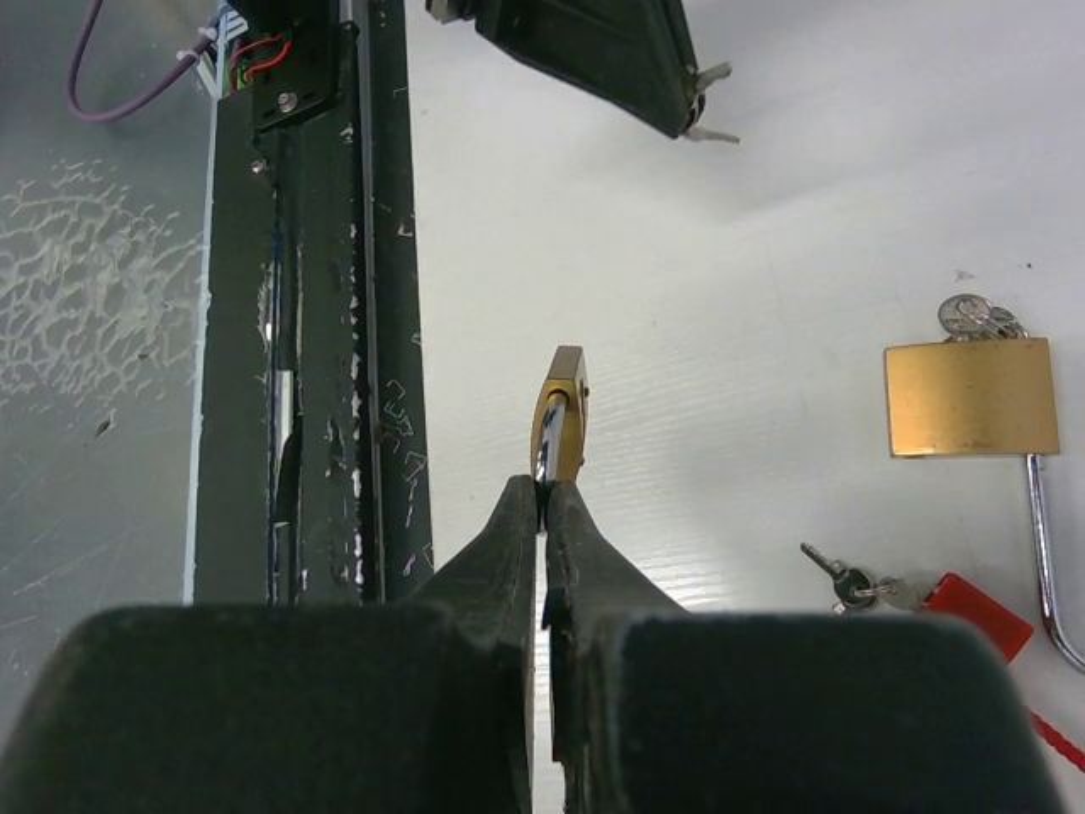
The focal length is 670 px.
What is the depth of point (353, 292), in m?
0.404
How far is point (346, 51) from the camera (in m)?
0.458
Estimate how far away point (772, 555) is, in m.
0.281
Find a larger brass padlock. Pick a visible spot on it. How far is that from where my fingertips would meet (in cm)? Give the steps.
Where the fingertips would meet: at (545, 497), depth ≈ 14.9 cm
Larger brass padlock: at (962, 397), depth ≈ 25.3 cm
Ahead = object depth − fingertip depth = 25.3 − 14.9 = 10.4 cm
Right of the fingertips ≈ 16.0 cm
Down from the fingertips ≈ -2.5 cm
Distance = √(ahead² + right² + down²) = √(10.4² + 16.0² + (-2.5)²) = 19.2 cm
